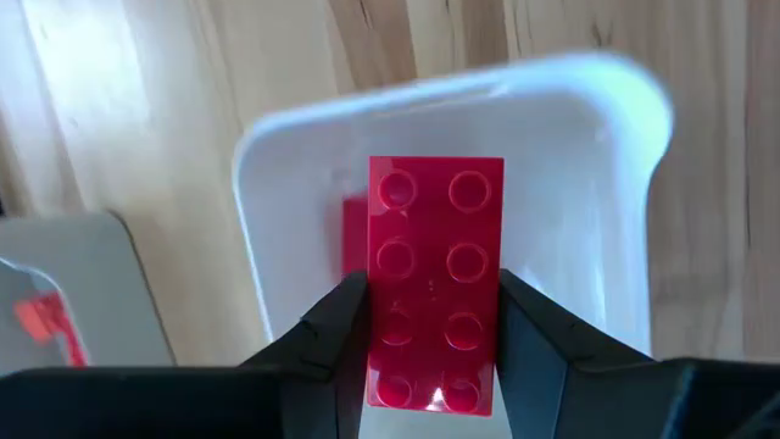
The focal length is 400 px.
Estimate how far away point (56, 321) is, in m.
0.290
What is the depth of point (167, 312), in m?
0.290
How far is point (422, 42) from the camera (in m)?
0.194
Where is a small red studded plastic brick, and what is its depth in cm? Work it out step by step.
Location: (434, 194)
Edge pixels: (426, 410), (436, 158)
Size in pixels = √((436 - 426)² + (410 - 158)²) = 252 px
Physical size ≈ 6.0 cm
Depth = focal length · physical size / size in pixels = 400 · 6.0 / 252 = 9.5 cm
